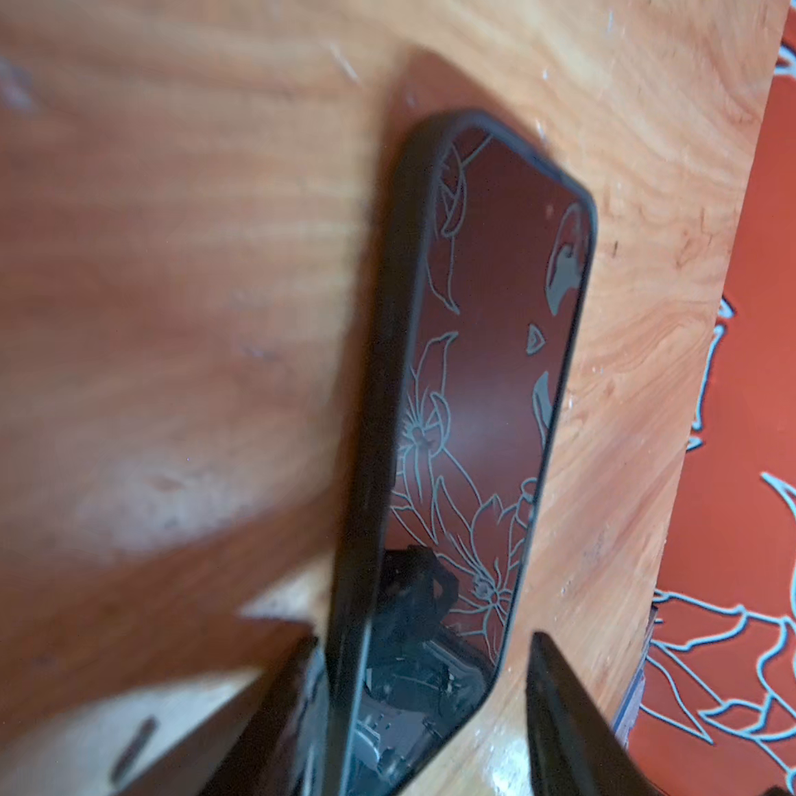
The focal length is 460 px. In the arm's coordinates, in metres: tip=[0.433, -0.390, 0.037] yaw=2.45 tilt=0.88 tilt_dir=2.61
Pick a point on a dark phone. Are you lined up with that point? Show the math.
Dark phone: pixel (490, 235)
Spot straight below the gripper: (384, 641)
Error right in the picture ≈ 0.029 m
Error up in the picture ≈ 0.077 m
Picture right, in the arm's axes = (cos(yaw), sin(yaw)) = (cos(2.45), sin(2.45)) = (-0.770, 0.638)
Picture up, in the arm's axes = (-sin(yaw), cos(yaw)) = (-0.638, -0.770)
Move = error right * picture right + error up * picture up = 0.029 * (-0.770, 0.638) + 0.077 * (-0.638, -0.770) = (-0.071, -0.041) m
Target = tip + move = (0.433, -0.390) + (-0.071, -0.041) = (0.362, -0.431) m
Distance to move = sqrt((-0.071)^2 + (-0.041)^2) = 0.082 m
Lined up (within 0.02 m)? 0.082 >= 0.02, so no
